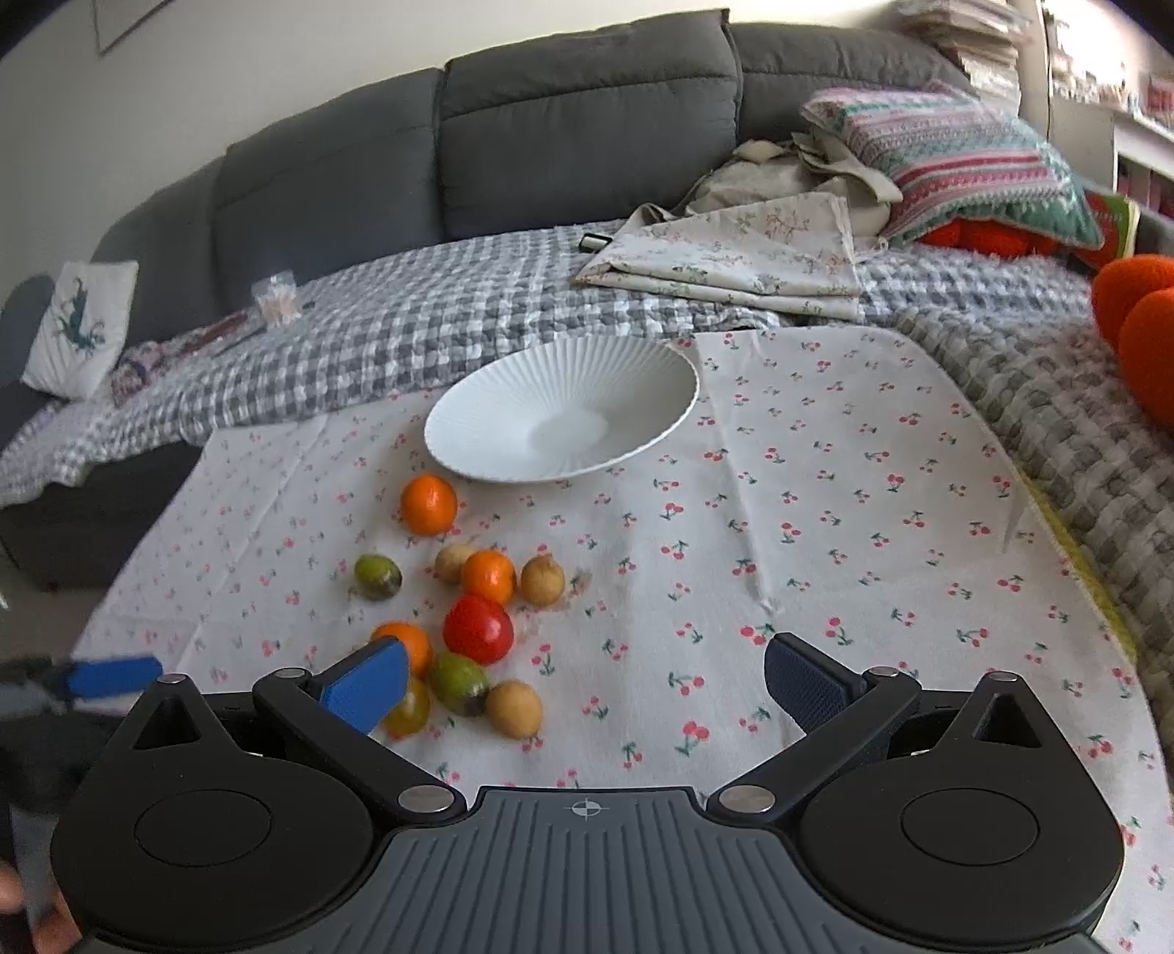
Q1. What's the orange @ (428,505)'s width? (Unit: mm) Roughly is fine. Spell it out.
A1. forty-one millimetres

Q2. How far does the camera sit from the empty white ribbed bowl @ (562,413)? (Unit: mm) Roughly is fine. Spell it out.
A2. four hundred sixty-five millimetres

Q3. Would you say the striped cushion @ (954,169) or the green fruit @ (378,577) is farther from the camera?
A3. the striped cushion

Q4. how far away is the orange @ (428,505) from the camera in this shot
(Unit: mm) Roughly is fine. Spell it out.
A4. three hundred fifty-nine millimetres

